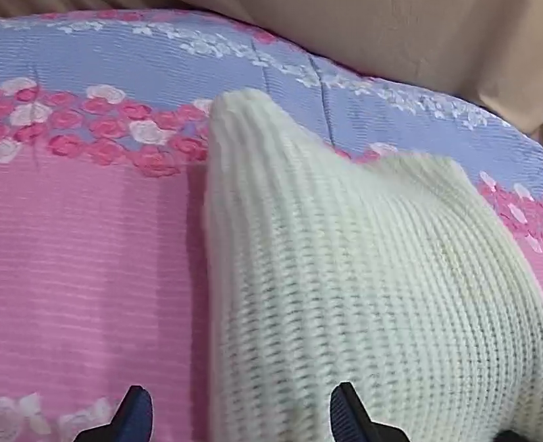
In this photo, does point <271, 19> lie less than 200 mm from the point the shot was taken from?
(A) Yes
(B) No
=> (B)
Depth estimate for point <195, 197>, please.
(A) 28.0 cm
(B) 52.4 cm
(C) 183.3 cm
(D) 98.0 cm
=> (A)
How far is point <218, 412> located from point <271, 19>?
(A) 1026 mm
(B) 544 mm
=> (B)
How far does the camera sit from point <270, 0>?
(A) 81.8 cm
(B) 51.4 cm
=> (B)
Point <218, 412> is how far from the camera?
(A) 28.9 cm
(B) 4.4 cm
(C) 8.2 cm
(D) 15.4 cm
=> (D)
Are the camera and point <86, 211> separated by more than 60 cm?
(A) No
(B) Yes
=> (A)
